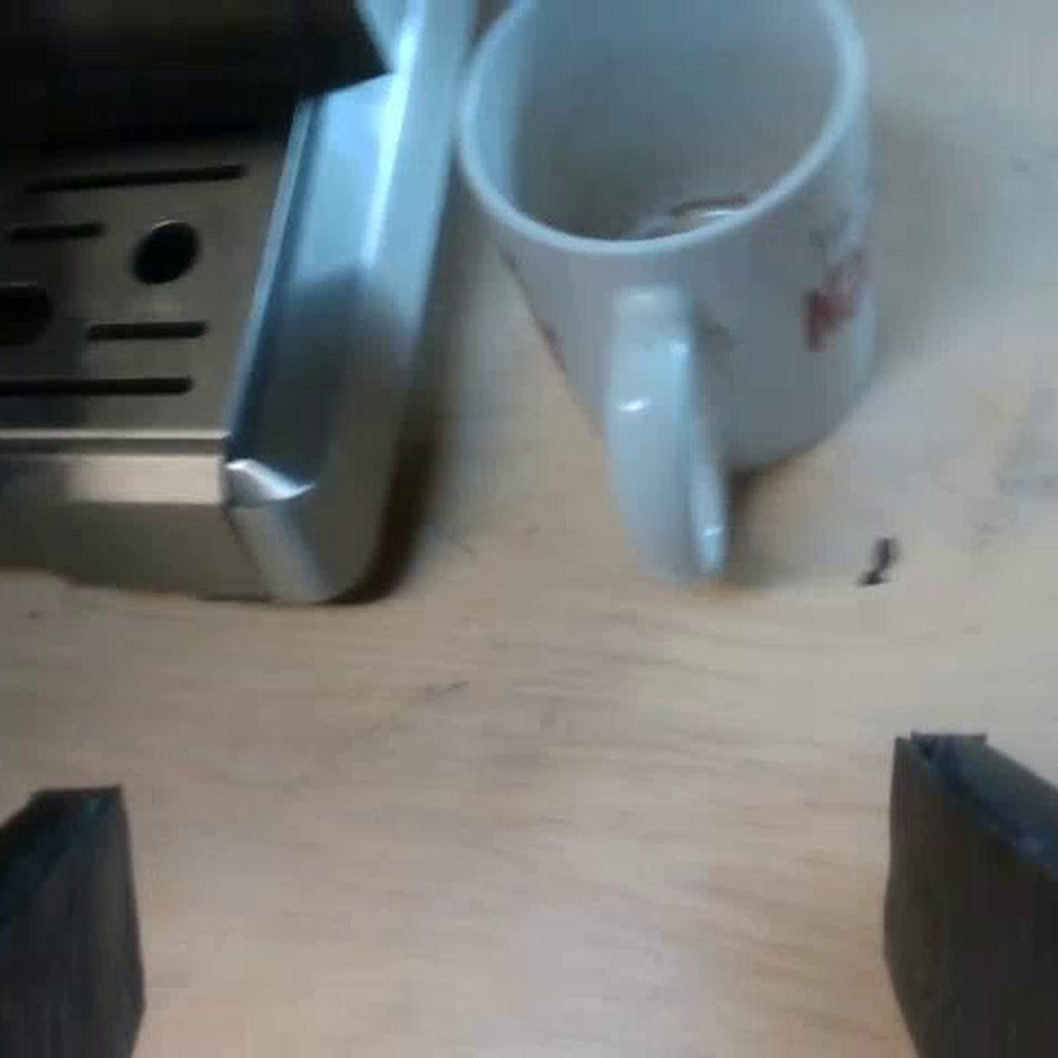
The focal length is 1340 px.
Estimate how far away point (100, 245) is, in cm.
34.7
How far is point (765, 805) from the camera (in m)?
0.299
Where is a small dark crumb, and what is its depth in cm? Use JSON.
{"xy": [889, 549], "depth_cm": 31.7}
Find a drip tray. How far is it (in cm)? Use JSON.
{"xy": [113, 362], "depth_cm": 32.9}
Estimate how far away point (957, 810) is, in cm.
9.9
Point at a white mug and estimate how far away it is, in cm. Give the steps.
Location: (668, 153)
Edge pixels: (525, 294), (869, 283)
Size in the image = sqrt((869 - 525)^2 + (294 - 283)^2) = 344 px
True size ≈ 7.9 cm
Distance = focal length * true size / size in the image = 1340 * 7.9 / 344 = 30.8 cm
